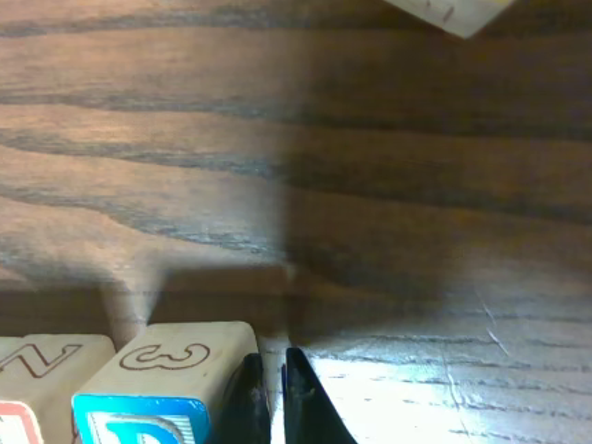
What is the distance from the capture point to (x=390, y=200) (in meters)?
0.093

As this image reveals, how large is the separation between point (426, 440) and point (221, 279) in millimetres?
60

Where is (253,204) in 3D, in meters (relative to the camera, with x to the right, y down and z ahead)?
(-0.010, -0.004, 0.099)

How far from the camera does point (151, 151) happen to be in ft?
0.329

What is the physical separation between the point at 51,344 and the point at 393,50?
10.9 centimetres

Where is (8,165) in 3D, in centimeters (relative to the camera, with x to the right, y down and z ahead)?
(-7.4, -1.5, 10.9)

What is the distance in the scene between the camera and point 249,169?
97 mm

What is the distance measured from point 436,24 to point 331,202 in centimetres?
3.8

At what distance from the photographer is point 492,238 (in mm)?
91

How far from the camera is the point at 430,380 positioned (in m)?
0.100

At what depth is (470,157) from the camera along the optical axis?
0.288 ft

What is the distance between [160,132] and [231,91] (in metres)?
0.019

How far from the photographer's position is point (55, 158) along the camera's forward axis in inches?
4.16

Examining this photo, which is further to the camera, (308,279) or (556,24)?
(308,279)

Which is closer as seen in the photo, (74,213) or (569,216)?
(569,216)

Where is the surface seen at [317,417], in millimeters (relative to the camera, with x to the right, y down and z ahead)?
(3, 29, 67)

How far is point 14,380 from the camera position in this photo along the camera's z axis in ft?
0.317

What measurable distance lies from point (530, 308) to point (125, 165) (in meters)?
0.093

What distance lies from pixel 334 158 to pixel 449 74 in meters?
0.026

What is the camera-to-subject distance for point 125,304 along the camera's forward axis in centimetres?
11.2
